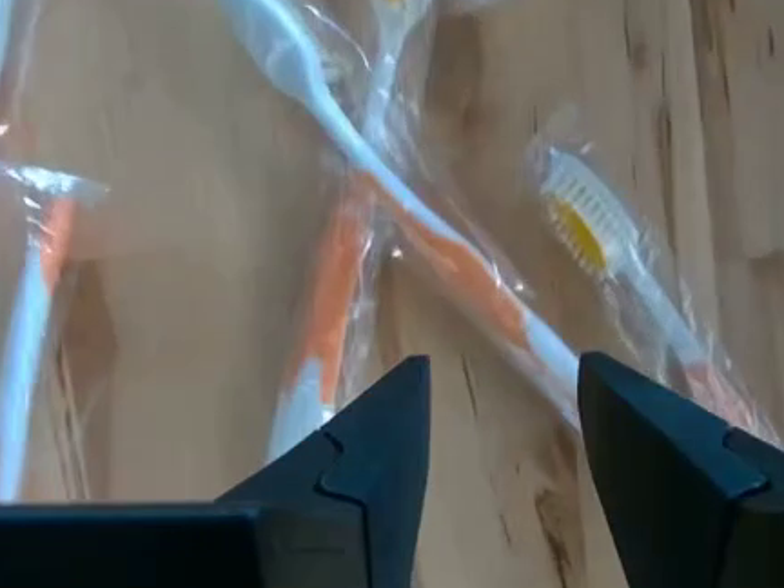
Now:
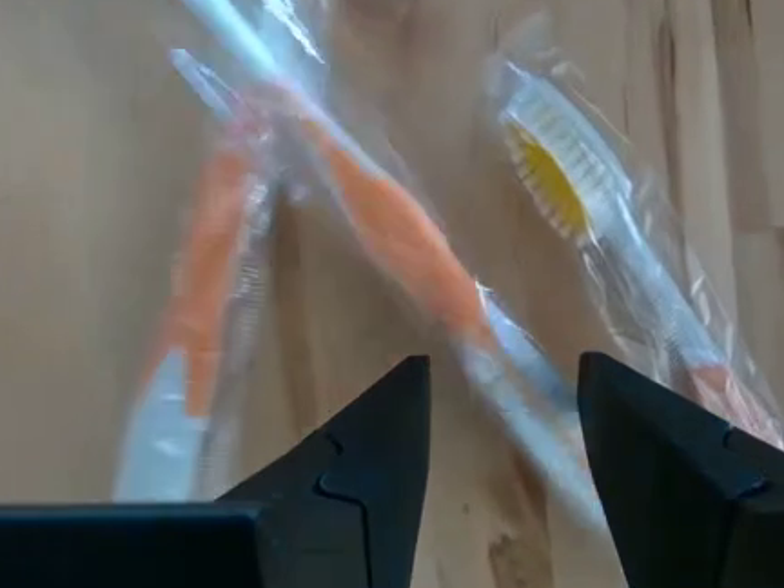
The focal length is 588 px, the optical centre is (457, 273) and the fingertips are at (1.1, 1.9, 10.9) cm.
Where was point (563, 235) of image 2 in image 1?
[589, 272]
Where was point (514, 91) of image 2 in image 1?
[553, 167]
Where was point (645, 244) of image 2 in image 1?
[648, 275]
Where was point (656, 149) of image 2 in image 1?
[657, 206]
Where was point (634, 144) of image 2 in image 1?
[639, 199]
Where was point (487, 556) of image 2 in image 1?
[533, 504]
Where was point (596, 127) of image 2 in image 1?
[612, 191]
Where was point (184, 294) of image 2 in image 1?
[317, 319]
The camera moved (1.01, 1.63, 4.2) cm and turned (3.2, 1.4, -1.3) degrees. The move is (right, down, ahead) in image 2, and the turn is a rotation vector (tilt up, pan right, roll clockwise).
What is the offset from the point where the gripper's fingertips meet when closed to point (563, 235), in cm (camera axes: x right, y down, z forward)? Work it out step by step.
Match in image 1: (589, 272)
Lens distortion: small
Without the rotation = (589, 272) rotated by (-3.2, -1.4, 1.3) degrees = (574, 308)
Parallax in y = 308 − 235 = 73 px
Pixels from centre = 308 − 273 = 35 px
Depth = (focal length × move down − pixels from centre × move ahead) / parallax = (588 × 1.63 − 35 × 4.2) / 73 = (958.44 − 147) / 73 = 811.44 / 73 = 11.1 cm
Right of the camera = (x − centre x) × depth / focal length = (563 − 457) × 11.1 / 588 = 2.0 cm
Down from the camera = (y − centre y) × depth / focal length = (235 − 273) × 11.1 / 588 = -0.7 cm
From the fingertips = (right, down, depth) − fingertips = (2.0, -0.7, 11.1) − (1.1, 1.9, 10.9) = (0.9, -2.6, 0.2) cm
Is that point where the fingertips would close? no
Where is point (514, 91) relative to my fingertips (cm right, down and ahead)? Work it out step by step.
Match in image 1: (553, 167)
Lens distortion: small
Without the rotation = (553, 167) rotated by (-3.2, -1.4, 1.3) degrees = (540, 203)
Parallax in y = 203 − 91 = 112 px
Pixels from centre = 203 − 273 = -70 px
Depth = (focal length × move down − pixels from centre × move ahead) / parallax = (588 × 1.63 − (-70) × 4.2) / 112 = (958.44 − (-294)) / 112 = 1252.44 / 112 = 11.2 cm
Right of the camera = (x − centre x) × depth / focal length = (514 − 457) × 11.2 / 588 = 1.1 cm
Down from the camera = (y − centre y) × depth / focal length = (91 − 273) × 11.2 / 588 = -3.5 cm
From the fingertips = (right, down, depth) − fingertips = (1.1, -3.5, 11.2) − (1.1, 1.9, 10.9) = (0.0, -5.4, 0.3) cm
Is that point where the fingertips would close? no
